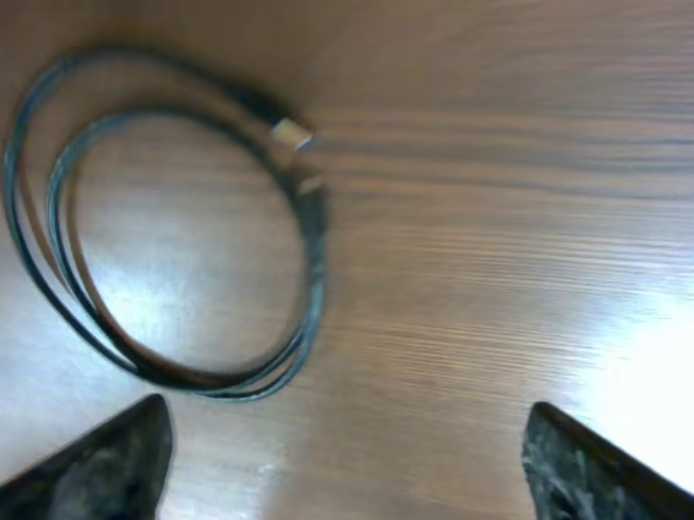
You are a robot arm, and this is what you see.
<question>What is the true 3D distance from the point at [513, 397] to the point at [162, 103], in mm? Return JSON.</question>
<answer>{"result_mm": 224}</answer>
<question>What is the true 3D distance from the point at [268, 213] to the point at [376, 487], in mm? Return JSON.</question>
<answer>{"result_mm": 175}</answer>
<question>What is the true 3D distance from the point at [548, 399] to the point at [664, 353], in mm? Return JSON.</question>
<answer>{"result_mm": 54}</answer>
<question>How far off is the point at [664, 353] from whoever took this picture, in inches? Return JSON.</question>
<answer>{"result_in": 7.9}</answer>
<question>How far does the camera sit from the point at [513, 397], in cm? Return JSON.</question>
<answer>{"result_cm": 23.0}</answer>
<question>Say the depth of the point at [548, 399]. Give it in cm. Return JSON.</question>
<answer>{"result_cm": 22.5}</answer>
